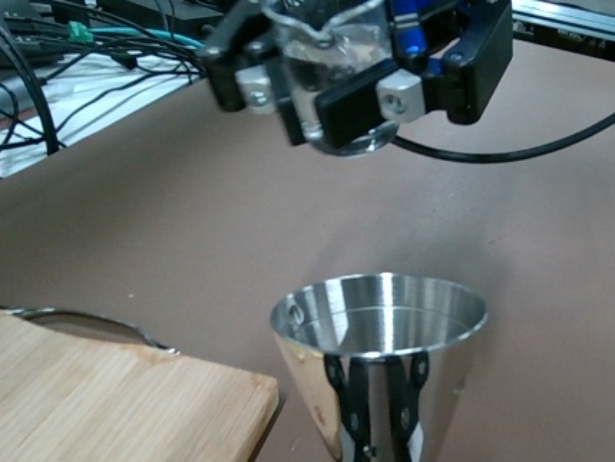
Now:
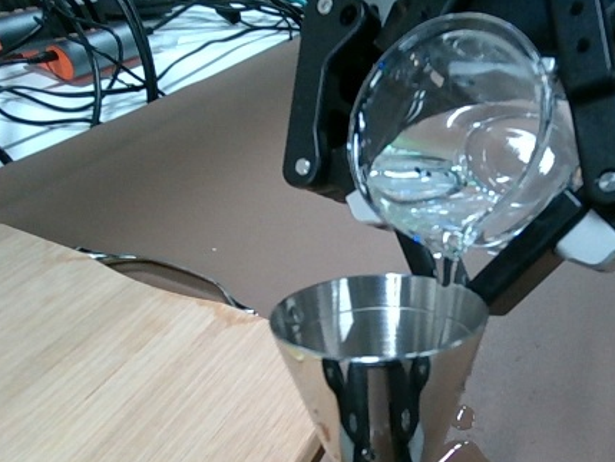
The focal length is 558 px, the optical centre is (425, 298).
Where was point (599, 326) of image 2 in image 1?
[487, 335]
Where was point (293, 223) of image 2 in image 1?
[205, 264]
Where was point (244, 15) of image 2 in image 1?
[141, 60]
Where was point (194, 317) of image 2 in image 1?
[118, 361]
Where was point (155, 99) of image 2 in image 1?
[56, 151]
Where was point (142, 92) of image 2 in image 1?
[41, 144]
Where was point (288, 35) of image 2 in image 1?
[188, 79]
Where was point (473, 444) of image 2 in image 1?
hidden
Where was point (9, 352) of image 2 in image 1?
out of view
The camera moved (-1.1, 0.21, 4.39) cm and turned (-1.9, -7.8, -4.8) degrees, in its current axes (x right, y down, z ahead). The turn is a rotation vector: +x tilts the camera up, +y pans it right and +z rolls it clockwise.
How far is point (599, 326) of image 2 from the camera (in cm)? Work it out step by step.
In image 1: (487, 335)
Lens distortion: small
Without the rotation = (487, 335) rotated by (1.9, 7.8, 4.8) degrees = (563, 326)
Parallax in x = 563 − 599 = -36 px
Pixels from centre = 563 − 425 = 138 px
Depth = (focal length × move right − pixels from centre × move ahead) ÷ parallax = (558 × (-1.1) − 138 × 4.39) ÷ (-36) = (-613.8 − 605.82) ÷ (-36) = -1219.62 ÷ (-36) = 33.9 cm
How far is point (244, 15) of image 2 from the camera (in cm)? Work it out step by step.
In image 1: (141, 60)
Lens distortion: small
Without the rotation = (141, 60) rotated by (1.9, 7.8, 4.8) degrees = (248, 33)
Parallax in y = 33 − 15 = 18 px
Pixels from centre = 33 − 298 = -265 px
Depth = (focal length × move down − pixels from centre × move ahead) ÷ parallax = (558 × 0.21 − (-265) × 4.39) ÷ 18 = (117.18 − (-1163.35)) ÷ 18 = 1280.53 ÷ 18 = 71.1 cm
